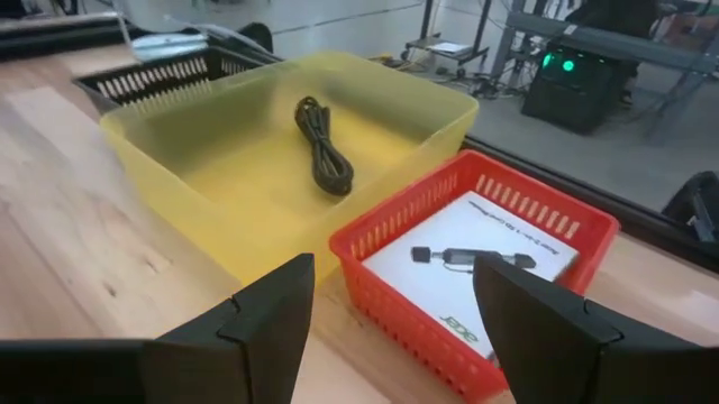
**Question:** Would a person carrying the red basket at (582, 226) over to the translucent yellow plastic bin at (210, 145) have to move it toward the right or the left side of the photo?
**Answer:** left

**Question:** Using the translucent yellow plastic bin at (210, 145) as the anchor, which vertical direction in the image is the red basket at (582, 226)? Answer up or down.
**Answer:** down

